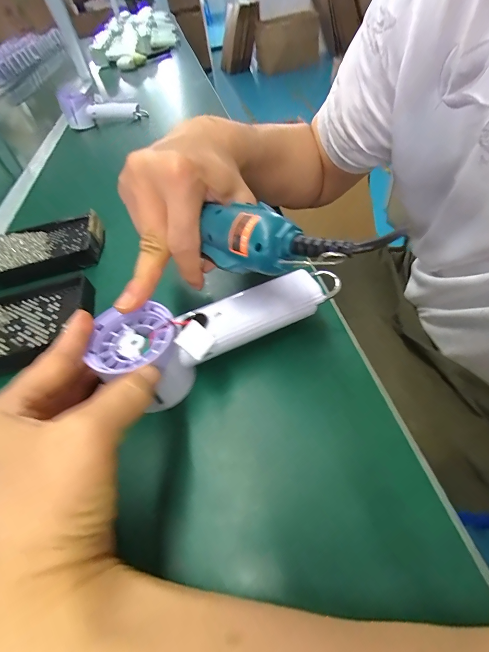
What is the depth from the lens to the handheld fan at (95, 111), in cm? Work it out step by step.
Edges: (68, 125), (146, 110)
Real size across the view: about 18.7 cm
Apparent size = sqrt((146 - 68)^2 + (125 - 110)^2) = 79 px
Focal length: about 300 px
Distance from the camera = focal length * real size / apparent size = 300 * 18.7 / 79 = 71.0 cm
